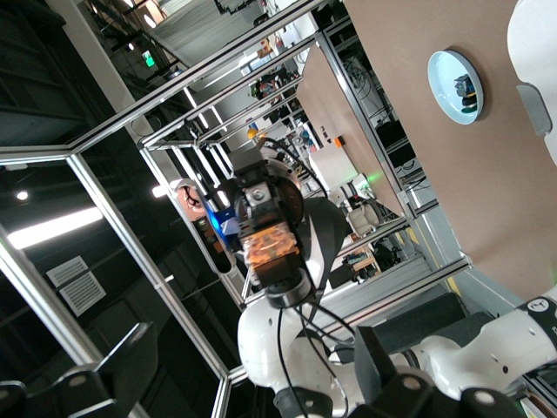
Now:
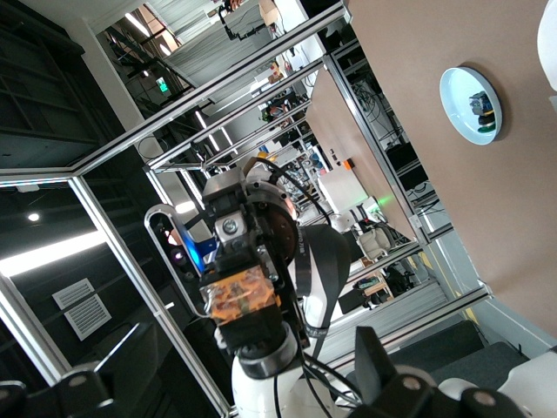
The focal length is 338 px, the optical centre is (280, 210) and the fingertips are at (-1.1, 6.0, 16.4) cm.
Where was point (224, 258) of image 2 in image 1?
[256, 217]
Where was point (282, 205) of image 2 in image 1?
[290, 179]
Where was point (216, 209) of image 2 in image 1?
[245, 181]
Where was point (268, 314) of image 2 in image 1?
[290, 259]
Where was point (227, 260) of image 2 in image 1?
[259, 219]
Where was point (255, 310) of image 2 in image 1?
[281, 256]
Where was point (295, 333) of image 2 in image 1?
[308, 277]
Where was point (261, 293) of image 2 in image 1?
[286, 243]
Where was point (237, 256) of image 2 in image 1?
[266, 215]
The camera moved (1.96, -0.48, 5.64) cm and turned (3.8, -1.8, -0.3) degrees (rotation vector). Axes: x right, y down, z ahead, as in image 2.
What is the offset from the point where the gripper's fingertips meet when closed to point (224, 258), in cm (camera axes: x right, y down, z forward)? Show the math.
In image 1: (256, 217)
Lens distortion: small
With the camera's turn undone = (256, 217) rotated by (-3.8, 1.8, 0.3) degrees = (266, 239)
Parallax in x = 266 - 224 = 42 px
Pixels from centre = 266 - 280 = -14 px
Depth = (focal length · move right - pixels from centre · move ahead) / parallax = (338 · 1.96 - (-14) · 5.64) / 42 = (662.48 - (-78.96)) / 42 = 741.44 / 42 = 17.7 cm
Right of the camera = (x - centre x) · depth / focal length = (224 - 280) · 17.7 / 338 = -2.9 cm
Down from the camera = (y - centre y) · depth / focal length = (258 - 210) · 17.7 / 338 = 2.5 cm
Offset = (right, down, depth) - fingertips = (-2.9, 2.5, 17.7) - (-1.1, 6.0, 16.4) = (-1.8, -3.5, 1.3) cm
Would the fingertips close on that exact spot? no
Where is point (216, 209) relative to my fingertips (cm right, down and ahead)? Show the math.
In image 1: (245, 181)
Lens distortion: small
With the camera's turn undone = (245, 181) rotated by (-3.8, 1.8, 0.3) degrees = (256, 203)
Parallax in x = 256 - 216 = 40 px
Pixels from centre = 256 - 280 = -24 px
Depth = (focal length · move right - pixels from centre · move ahead) / parallax = (338 · 1.96 - (-24) · 5.64) / 40 = (662.48 - (-135.36)) / 40 = 797.84 / 40 = 19.9 cm
Right of the camera = (x - centre x) · depth / focal length = (216 - 280) · 19.9 / 338 = -3.8 cm
Down from the camera = (y - centre y) · depth / focal length = (209 - 210) · 19.9 / 338 = -0.1 cm
Offset = (right, down, depth) - fingertips = (-3.8, -0.1, 19.9) - (-1.1, 6.0, 16.4) = (-2.7, -6.1, 3.5) cm
Would the fingertips close on that exact spot? no
